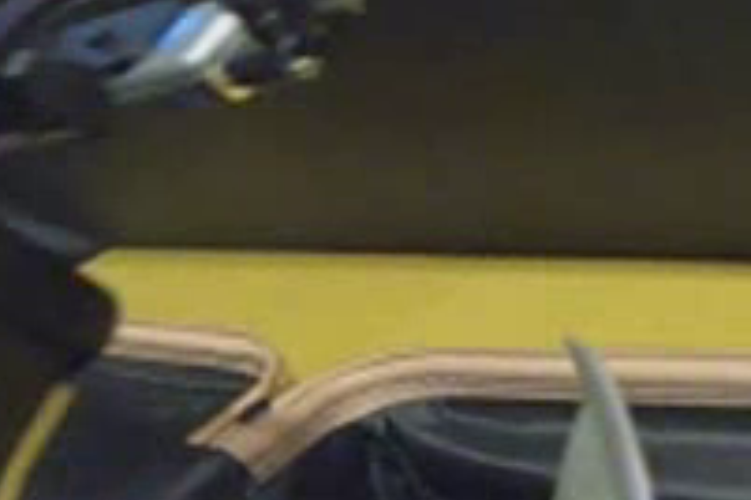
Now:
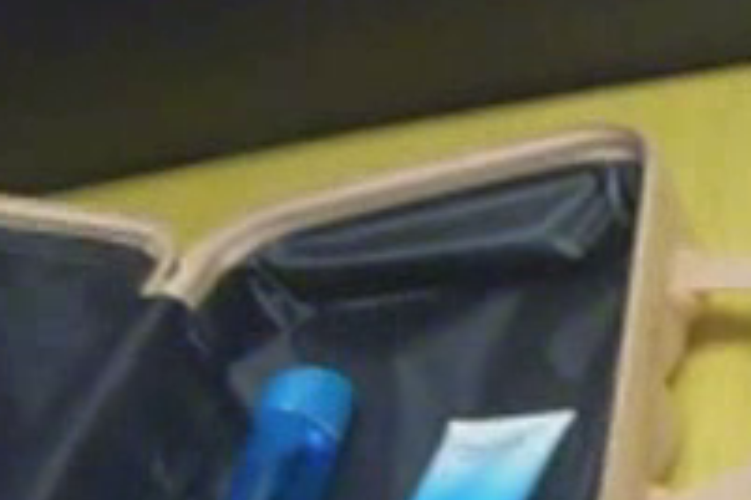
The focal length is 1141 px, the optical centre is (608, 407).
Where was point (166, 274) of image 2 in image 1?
[243, 416]
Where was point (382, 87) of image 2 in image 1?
[649, 209]
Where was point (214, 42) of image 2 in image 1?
[435, 99]
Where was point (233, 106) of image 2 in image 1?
[446, 192]
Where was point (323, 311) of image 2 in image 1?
out of view
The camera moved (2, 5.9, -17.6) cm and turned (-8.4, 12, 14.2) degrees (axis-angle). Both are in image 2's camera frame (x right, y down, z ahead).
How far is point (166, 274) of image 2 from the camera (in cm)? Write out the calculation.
In image 1: (243, 416)
Lens distortion: too large to triangulate
Depth ≈ 50.0 cm
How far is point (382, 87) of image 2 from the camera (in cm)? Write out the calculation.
In image 1: (649, 209)
Lens distortion: too large to triangulate
Depth ≈ 59.9 cm
